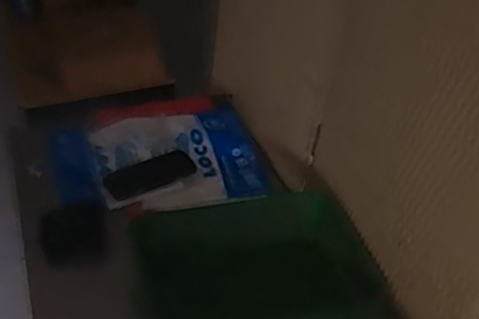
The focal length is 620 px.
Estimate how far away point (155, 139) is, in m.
1.206
